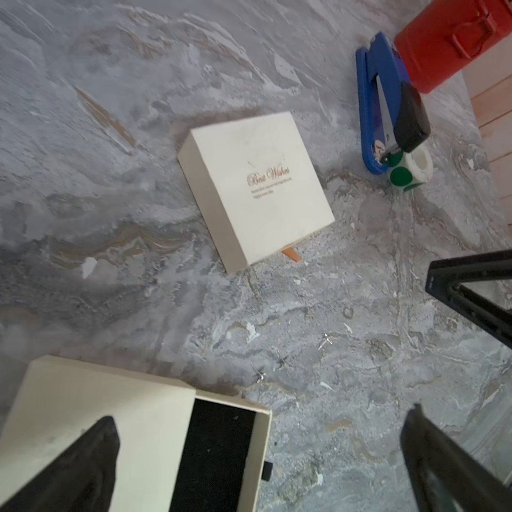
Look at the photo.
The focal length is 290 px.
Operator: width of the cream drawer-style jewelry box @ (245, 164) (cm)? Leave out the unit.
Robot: 9.4
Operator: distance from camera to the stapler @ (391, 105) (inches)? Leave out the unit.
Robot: 11.8
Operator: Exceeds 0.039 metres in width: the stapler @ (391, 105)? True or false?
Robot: true
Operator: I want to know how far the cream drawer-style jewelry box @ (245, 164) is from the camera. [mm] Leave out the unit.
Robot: 199
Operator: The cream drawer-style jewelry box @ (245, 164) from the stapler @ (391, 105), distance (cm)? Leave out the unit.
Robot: 20.1
